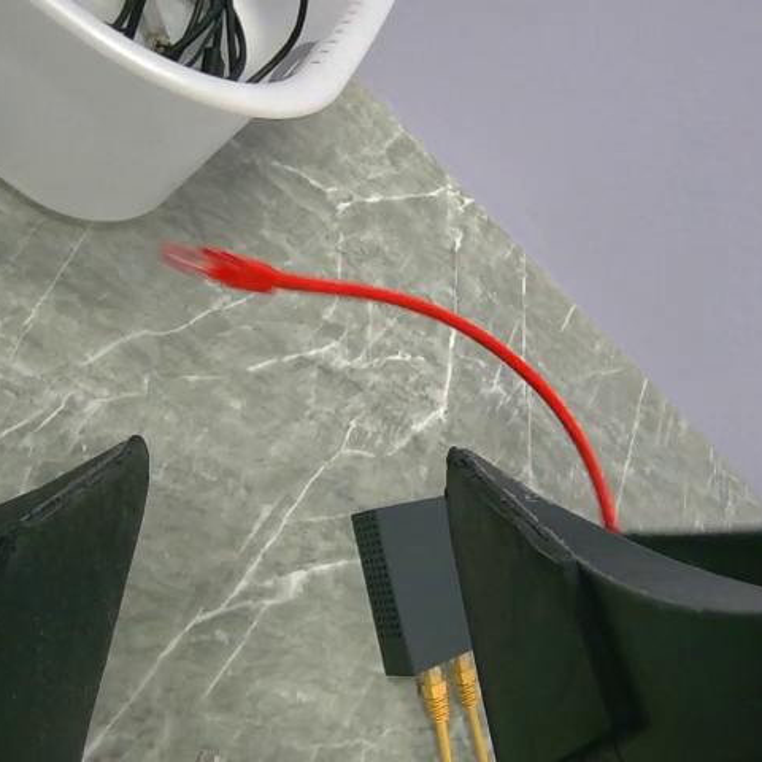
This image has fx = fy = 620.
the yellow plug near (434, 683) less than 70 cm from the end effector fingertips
Yes.
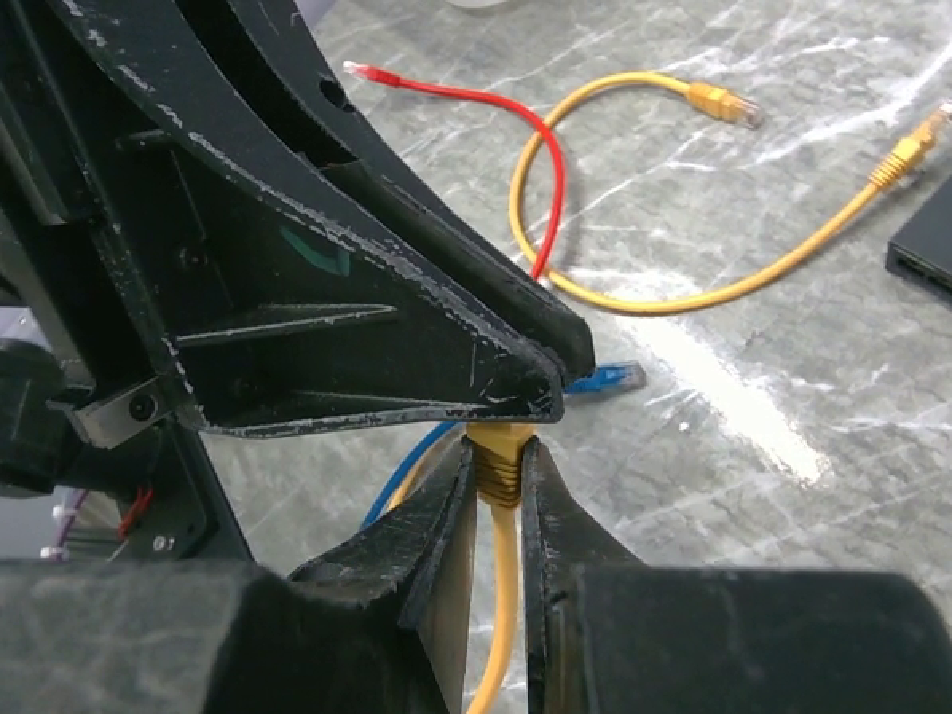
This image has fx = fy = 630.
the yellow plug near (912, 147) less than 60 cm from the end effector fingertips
Yes.
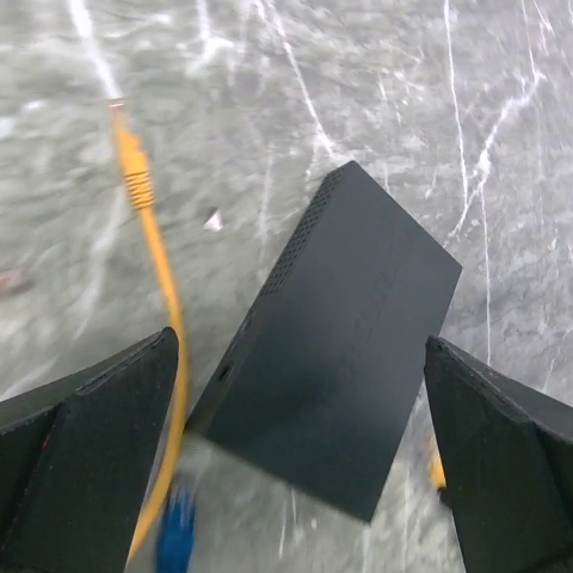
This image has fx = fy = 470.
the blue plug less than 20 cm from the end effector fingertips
Yes.
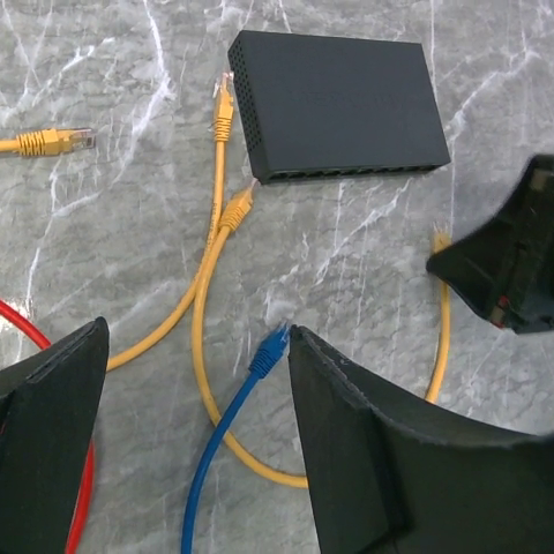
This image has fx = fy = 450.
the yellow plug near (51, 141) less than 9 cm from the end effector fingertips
No.
